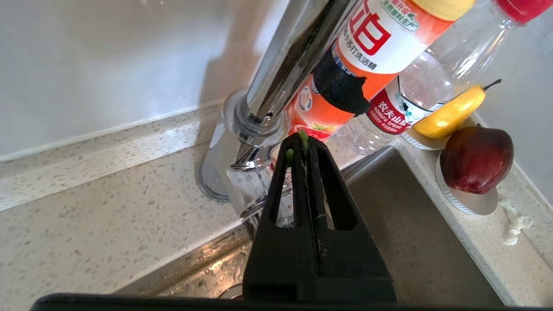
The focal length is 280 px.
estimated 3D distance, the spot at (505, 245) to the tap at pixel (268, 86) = 434 mm
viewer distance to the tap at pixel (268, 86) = 150 mm
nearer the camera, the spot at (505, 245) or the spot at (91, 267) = The spot at (91, 267)
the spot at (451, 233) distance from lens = 385 mm
